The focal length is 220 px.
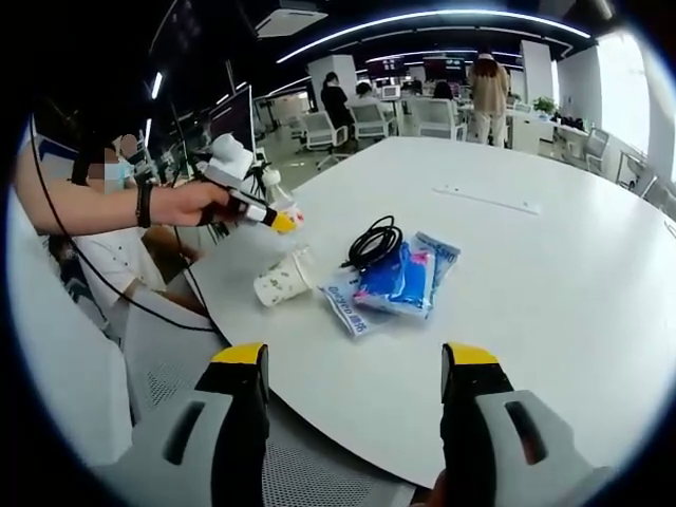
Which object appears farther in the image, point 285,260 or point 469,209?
point 469,209

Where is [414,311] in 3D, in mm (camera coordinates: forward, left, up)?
(263, -82, -81)

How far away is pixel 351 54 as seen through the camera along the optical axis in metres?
3.98

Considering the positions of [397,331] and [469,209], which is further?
[469,209]

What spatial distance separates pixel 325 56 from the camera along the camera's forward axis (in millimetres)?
3985

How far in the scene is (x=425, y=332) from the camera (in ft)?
0.86

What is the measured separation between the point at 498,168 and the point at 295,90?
18.708 feet

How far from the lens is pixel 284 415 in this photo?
0.675 ft

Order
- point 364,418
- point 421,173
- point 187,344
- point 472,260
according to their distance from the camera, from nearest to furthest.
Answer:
point 364,418 < point 187,344 < point 472,260 < point 421,173

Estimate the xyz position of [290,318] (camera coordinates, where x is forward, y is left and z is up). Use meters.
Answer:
(0.323, 0.088, -0.111)

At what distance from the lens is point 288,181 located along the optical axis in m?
3.20

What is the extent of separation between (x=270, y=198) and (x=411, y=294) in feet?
0.94

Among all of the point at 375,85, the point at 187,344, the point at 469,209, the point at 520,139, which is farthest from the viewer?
the point at 375,85

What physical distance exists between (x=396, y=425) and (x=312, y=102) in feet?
19.25

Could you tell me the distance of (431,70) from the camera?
2.32 metres

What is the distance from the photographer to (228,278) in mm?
430

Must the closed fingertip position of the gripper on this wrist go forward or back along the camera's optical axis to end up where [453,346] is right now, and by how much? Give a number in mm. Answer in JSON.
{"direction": "back", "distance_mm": 32}

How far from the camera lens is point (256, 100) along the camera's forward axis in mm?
4372

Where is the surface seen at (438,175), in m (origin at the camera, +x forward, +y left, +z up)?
(0.623, -0.277, 0.217)

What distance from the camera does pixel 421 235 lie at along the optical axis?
381mm

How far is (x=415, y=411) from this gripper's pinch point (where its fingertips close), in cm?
15.0

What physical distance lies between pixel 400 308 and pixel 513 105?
455.2 cm

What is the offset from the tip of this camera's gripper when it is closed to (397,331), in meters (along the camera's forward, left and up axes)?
(0.146, -0.053, -0.056)

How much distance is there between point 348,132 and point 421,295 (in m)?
3.29

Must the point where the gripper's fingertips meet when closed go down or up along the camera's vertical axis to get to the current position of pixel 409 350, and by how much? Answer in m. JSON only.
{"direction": "down", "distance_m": 0.073}

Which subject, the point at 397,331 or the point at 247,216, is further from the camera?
the point at 247,216

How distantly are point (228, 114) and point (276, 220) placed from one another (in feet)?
1.73
